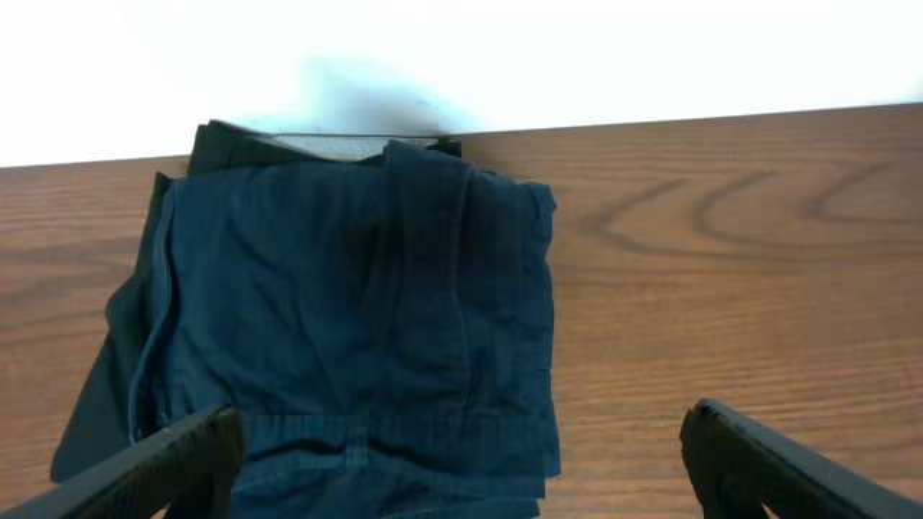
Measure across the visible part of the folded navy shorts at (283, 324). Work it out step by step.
Actual span ≈ 28.4 cm
Edge pixels: (106, 310), (551, 346)
Apparent span = sqrt((551 - 106)^2 + (346 - 310)^2) = 446 px
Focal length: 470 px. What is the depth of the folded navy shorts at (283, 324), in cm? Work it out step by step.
Distance = focal length * actual span / apparent span = 470 * 28.4 / 446 = 29.9 cm
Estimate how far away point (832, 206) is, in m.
0.416
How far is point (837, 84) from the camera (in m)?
0.418
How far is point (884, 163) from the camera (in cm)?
43.7
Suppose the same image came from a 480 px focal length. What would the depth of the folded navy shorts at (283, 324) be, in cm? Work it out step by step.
Distance = focal length * actual span / apparent span = 480 * 28.4 / 446 = 30.6 cm
